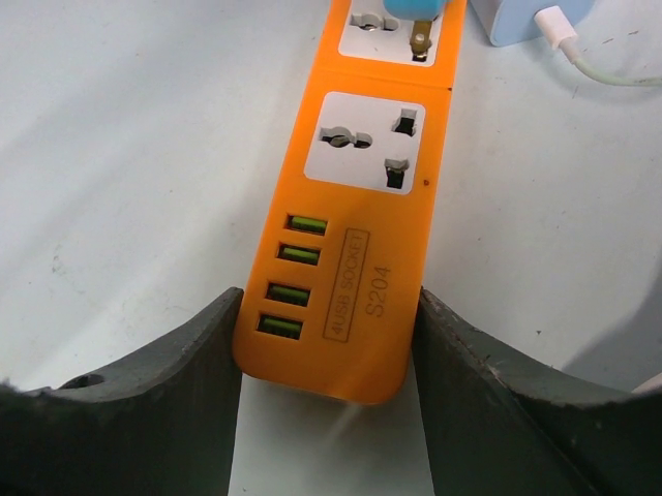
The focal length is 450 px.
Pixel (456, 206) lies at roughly 16.6cm from the camera.
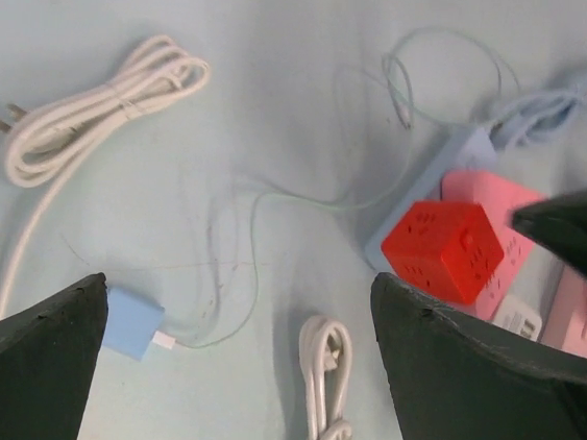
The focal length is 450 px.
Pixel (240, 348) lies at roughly 36.0cm from the camera.
